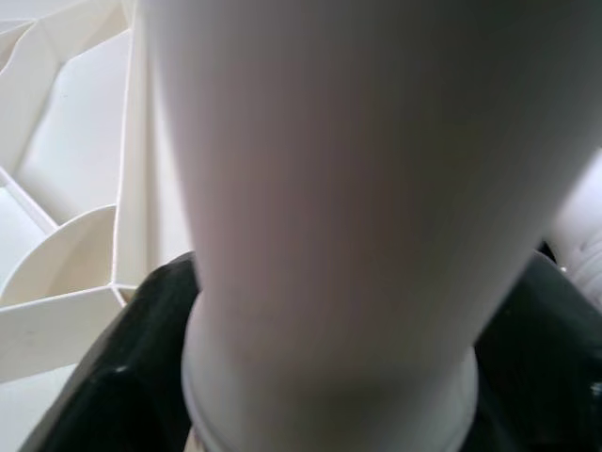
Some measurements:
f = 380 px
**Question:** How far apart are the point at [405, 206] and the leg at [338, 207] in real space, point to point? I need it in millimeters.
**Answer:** About 9mm

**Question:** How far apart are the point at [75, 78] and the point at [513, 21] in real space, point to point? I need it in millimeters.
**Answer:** About 274mm

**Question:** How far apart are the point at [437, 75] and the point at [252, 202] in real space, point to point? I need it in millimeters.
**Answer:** About 30mm

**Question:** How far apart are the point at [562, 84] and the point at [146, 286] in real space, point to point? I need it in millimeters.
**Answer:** About 71mm

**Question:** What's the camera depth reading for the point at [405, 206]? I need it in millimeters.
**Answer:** About 48mm

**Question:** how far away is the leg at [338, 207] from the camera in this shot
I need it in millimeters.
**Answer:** About 49mm

